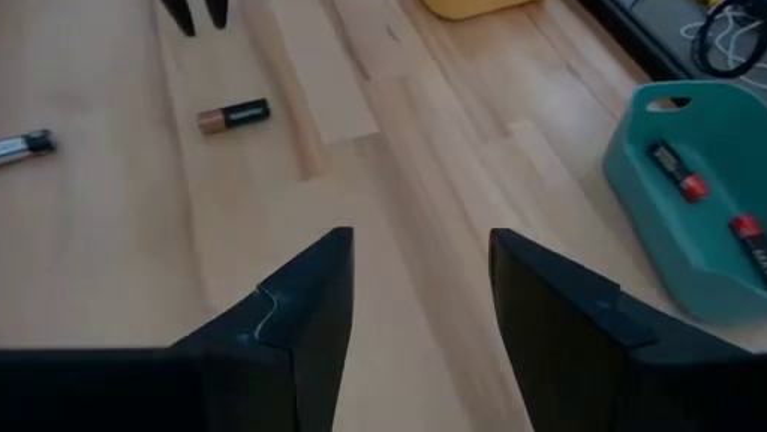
**Question:** Looking down the gripper's axis, how far ahead of the tips is the battery at (x=33, y=144) in mm? Roughly is fine.
**Answer:** About 190 millimeters along the axis.

**Question:** In this image, how far are the gripper's fingertips from the teal plastic bin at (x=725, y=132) in mm? Roughly is fine.
**Answer:** The gap is 337 millimeters.

**Question:** lateral offset of the battery at (x=33, y=144) from the end effector's fingertips. [mm] Roughly is fine.
**Answer:** 222 millimeters to the left, more or less.

